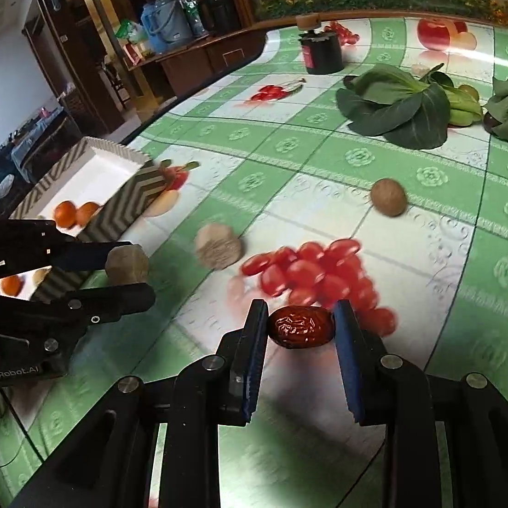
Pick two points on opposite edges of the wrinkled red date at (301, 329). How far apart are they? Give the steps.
True size: about 1.8 cm
Edge pixels: (301, 305), (301, 349)
Size in the image = 349 - 305 = 44 px
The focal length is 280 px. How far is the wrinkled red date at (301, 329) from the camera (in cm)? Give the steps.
Depth = focal length * true size / size in the image = 280 * 1.8 / 44 = 11.5 cm
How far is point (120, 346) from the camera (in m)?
0.152
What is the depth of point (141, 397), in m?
0.062
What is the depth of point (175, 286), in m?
0.173
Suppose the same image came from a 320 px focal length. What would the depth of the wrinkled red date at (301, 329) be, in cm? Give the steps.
Depth = focal length * true size / size in the image = 320 * 1.8 / 44 = 13.1 cm
